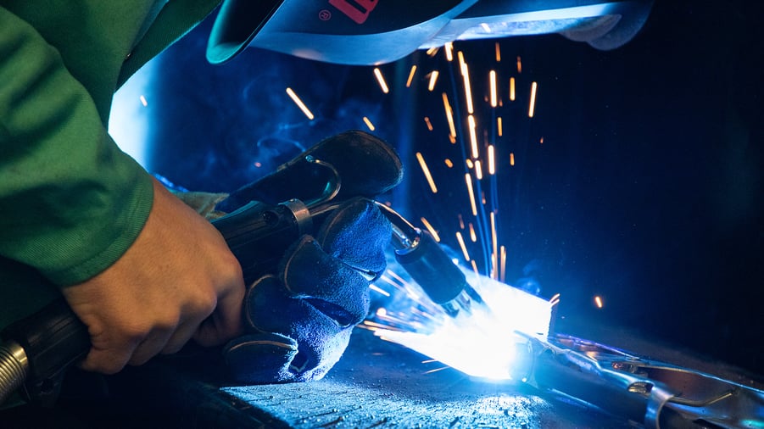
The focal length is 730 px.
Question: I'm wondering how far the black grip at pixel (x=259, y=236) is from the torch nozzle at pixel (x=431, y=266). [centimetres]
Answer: It comes to 11.8 cm.

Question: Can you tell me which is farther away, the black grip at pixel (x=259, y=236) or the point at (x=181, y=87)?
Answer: The more distant is the point at (x=181, y=87).

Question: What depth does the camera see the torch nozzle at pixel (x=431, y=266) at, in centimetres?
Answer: It's roughly 47.8 cm from the lens.

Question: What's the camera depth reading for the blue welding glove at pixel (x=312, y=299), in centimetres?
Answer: Around 43.4 cm.

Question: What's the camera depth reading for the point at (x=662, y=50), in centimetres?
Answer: Depth: 48.7 cm.

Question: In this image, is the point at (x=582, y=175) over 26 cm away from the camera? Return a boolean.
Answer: true

